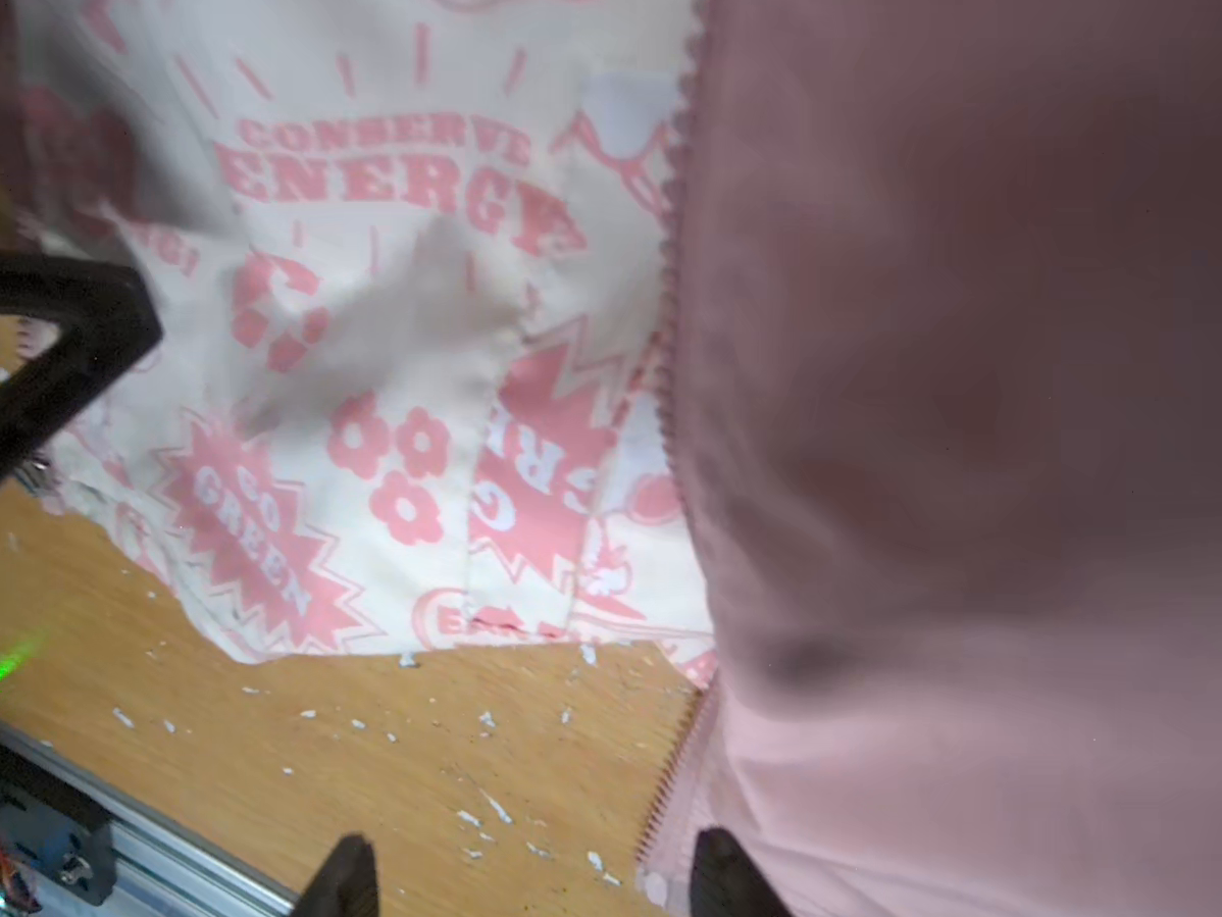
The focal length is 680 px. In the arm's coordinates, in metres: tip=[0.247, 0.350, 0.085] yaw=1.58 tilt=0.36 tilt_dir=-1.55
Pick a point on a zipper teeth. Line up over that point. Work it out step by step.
Zipper teeth: at (670, 785)
Going straight down, the gripper lands at: (611, 620)
Offset right in the picture ≈ 0.014 m
Offset up in the picture ≈ -0.065 m
Picture right, in the arm's axes = (cos(yaw), sin(yaw)) = (cos(1.58), sin(1.58)) = (-0.009, 1.000)
Picture up, in the arm's axes = (-sin(yaw), cos(yaw)) = (-1.000, -0.009)
Move = offset right × picture right + offset up × picture up = 0.014 × (-0.009, 1.000) + (-0.065) × (-1.000, -0.009) = (0.065, 0.015) m
Target = tip + move = (0.247, 0.350) + (0.065, 0.015) = (0.312, 0.365) m
Distance to move = √(0.065² + 0.015²) = 0.067 m
Lined up before moving (within 0.02 m)? 0.067 ≥ 0.02, so no
